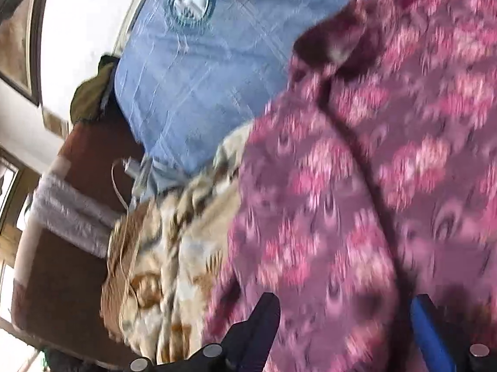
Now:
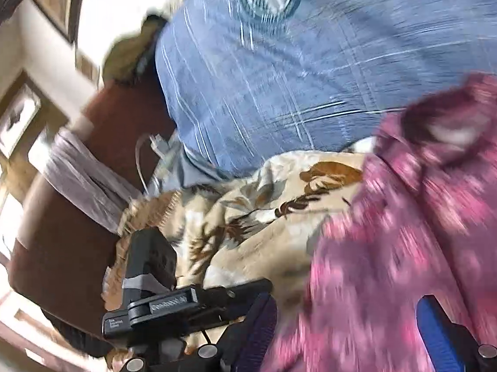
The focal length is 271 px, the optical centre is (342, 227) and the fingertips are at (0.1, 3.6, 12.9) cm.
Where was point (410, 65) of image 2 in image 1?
[305, 18]
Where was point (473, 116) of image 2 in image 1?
[356, 30]
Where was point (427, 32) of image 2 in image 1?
out of view
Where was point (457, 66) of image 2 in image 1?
[339, 3]
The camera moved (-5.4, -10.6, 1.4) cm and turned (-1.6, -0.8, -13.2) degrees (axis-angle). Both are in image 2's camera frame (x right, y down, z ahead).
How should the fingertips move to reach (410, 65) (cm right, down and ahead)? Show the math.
Match in image 1: (305, 18)
Lens distortion: too large to triangulate
Depth by eye ~ 24.7 cm
Right of the camera ~ 7.3 cm
Down from the camera ~ -17.5 cm
Offset = (right, down, depth) - fingertips = (7.3, -17.5, 24.7) - (0.1, 3.6, 12.9) = (7.2, -21.1, 11.8) cm
Between the fingers? no
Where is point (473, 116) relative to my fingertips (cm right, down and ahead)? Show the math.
Match in image 1: (356, 30)
Lens distortion: too large to triangulate
Depth by eye ~ 21.7 cm
Right of the camera ~ 12.3 cm
Down from the camera ~ -10.5 cm
Offset = (right, down, depth) - fingertips = (12.3, -10.5, 21.7) - (0.1, 3.6, 12.9) = (12.2, -14.1, 8.8) cm
Between the fingers? no
